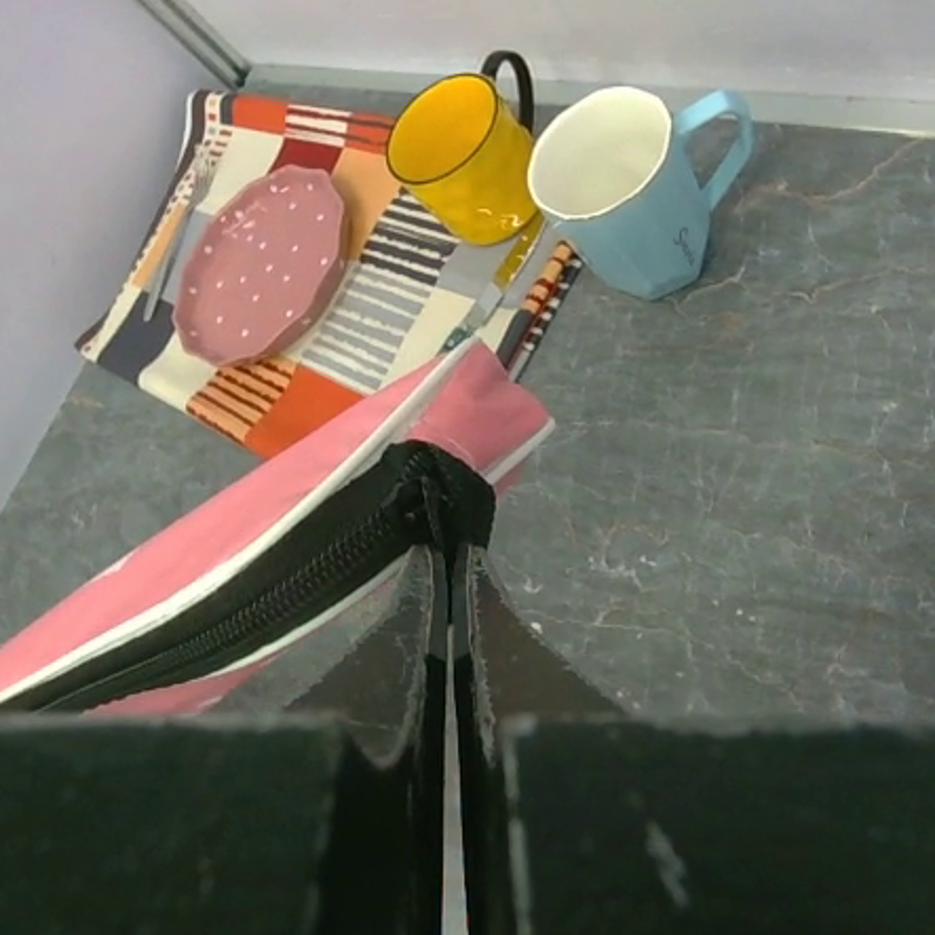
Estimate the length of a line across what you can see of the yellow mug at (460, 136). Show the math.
Physical size ≈ 10.9 cm
Opposite edges: (458, 74), (464, 238)
Apparent size = √((464 − 458)² + (238 − 74)²) = 164 px
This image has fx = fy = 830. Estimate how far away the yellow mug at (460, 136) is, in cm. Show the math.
Depth = focal length × physical size ÷ apparent size = 830 × 10.9 ÷ 164 = 55.2 cm
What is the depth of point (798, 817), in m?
0.032
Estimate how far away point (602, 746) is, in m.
0.034
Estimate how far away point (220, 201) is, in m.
0.822
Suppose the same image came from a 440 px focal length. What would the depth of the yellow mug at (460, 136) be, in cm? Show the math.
Depth = focal length × physical size ÷ apparent size = 440 × 10.9 ÷ 164 = 29.2 cm
